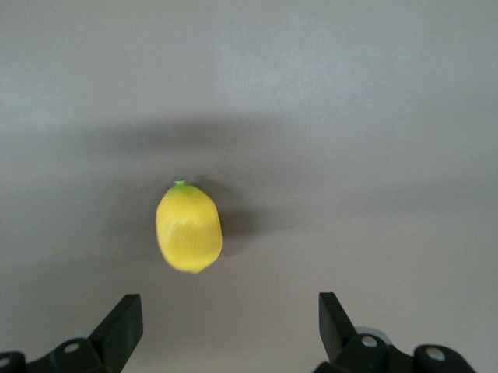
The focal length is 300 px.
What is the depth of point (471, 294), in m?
0.35
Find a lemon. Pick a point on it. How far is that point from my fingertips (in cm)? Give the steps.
Where the fingertips would meet: pixel (231, 297), depth ≈ 16.4 cm
Lemon: pixel (187, 219), depth ≈ 27.4 cm
Ahead = object depth - fingertip depth = 27.4 - 16.4 = 11.0 cm
Right of the fingertips ≈ -4.6 cm
Down from the fingertips ≈ -3.1 cm
Total distance = √(ahead² + right² + down²) = √(11.0² + (-4.6)² + (-3.1)²) = 12.3 cm
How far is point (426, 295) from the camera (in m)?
0.35
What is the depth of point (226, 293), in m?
0.35
